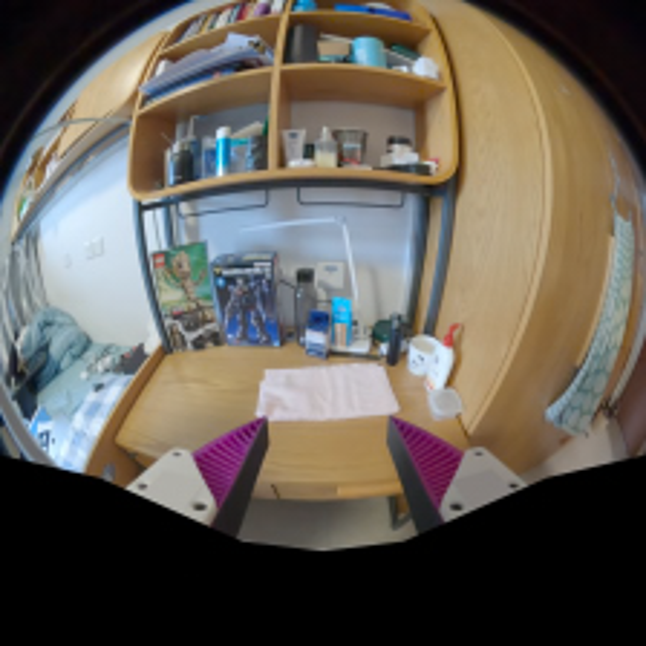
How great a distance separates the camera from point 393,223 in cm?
79.3

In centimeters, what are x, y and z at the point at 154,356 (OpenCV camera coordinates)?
(-58.7, 11.8, 72.7)

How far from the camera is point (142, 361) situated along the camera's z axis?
3.043ft

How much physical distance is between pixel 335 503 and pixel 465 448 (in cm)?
91.9

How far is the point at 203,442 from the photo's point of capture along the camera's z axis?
0.495 m

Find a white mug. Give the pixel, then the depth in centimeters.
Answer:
(419, 356), 66.6 centimeters

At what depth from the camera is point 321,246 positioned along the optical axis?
83.9 cm

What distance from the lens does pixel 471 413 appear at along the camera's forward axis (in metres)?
0.497

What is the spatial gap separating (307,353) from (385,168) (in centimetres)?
60.0

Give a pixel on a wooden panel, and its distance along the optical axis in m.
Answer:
(520, 260), 0.331 m

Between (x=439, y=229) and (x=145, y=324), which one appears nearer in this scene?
(x=439, y=229)

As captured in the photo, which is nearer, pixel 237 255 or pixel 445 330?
pixel 445 330

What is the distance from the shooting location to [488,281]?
0.444m

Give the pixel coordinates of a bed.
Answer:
(59, 376)

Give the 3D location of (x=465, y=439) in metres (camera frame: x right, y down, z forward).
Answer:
(0.344, 0.285, 0.490)

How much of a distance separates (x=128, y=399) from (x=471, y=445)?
96.8 cm

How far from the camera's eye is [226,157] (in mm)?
479

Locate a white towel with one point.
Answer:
(330, 390)

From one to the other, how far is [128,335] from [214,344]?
69.1 cm

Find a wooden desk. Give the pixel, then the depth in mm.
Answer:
[203, 390], 648 mm

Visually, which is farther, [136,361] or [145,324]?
[145,324]

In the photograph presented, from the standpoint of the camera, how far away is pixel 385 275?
88.8cm
